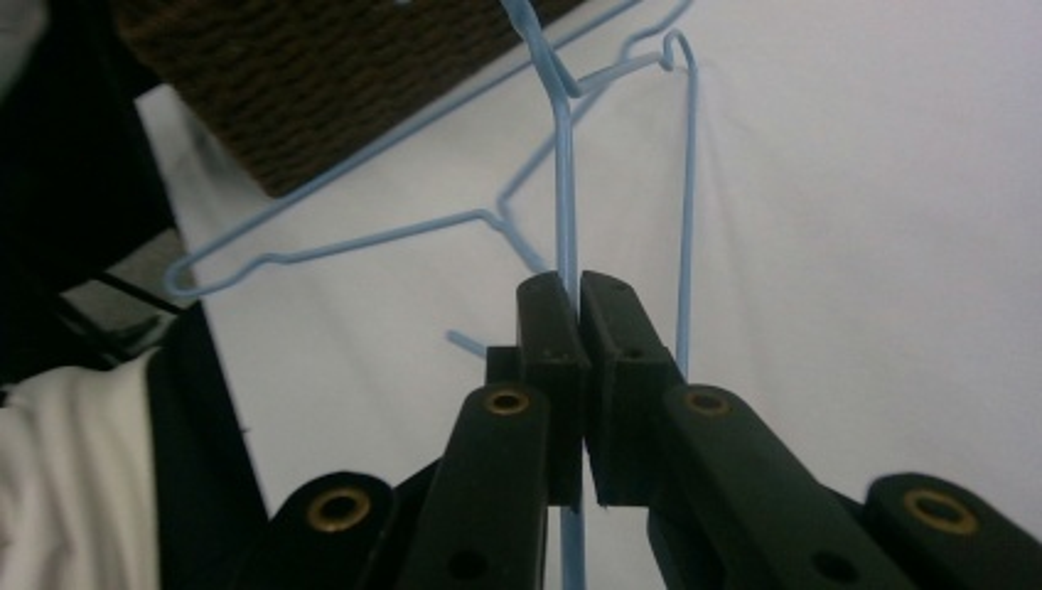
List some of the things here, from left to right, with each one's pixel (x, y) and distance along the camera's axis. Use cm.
1. white cloth: [77, 483], 29.9 cm
2. brown wicker basket: [291, 89], 30.9 cm

